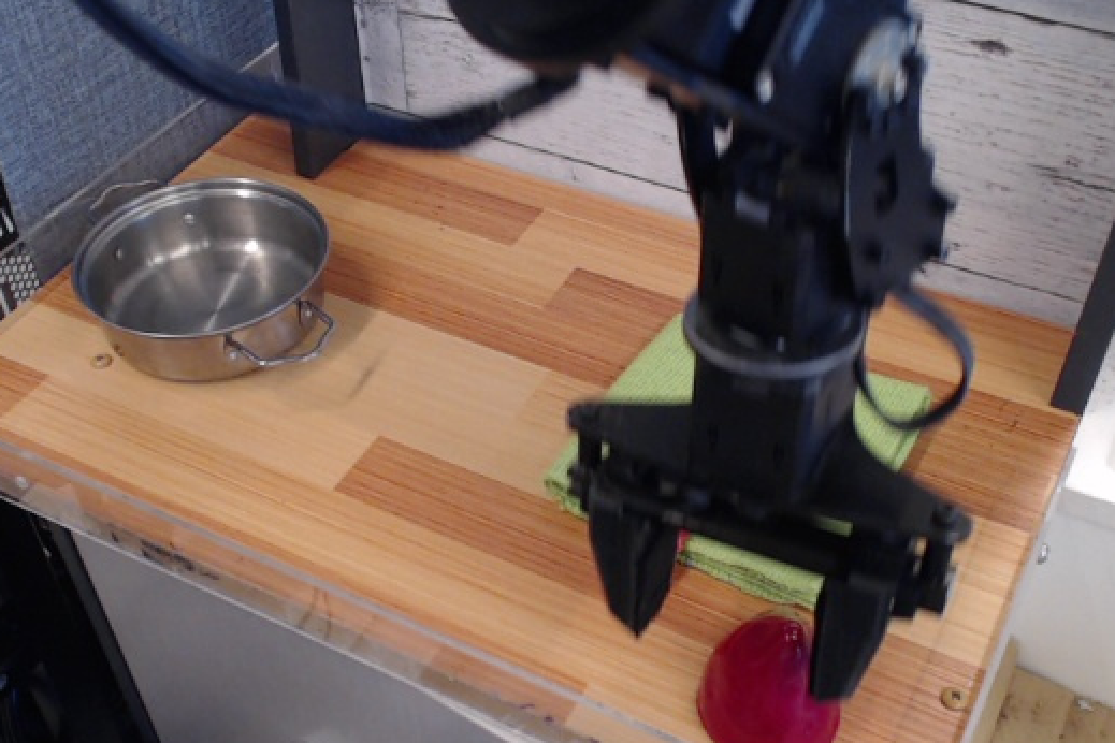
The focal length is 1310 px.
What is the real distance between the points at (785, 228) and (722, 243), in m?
0.018
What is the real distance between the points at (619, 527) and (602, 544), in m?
0.010
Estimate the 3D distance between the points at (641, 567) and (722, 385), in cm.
7.2
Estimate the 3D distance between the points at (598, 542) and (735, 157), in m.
0.112
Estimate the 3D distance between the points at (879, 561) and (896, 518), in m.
0.014
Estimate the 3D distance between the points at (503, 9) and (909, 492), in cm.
17.6
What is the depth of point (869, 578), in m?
0.314
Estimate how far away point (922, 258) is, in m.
0.286
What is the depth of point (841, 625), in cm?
32.4
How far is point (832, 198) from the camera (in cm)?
26.8
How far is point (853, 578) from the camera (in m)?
0.318
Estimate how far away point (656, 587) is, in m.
0.371
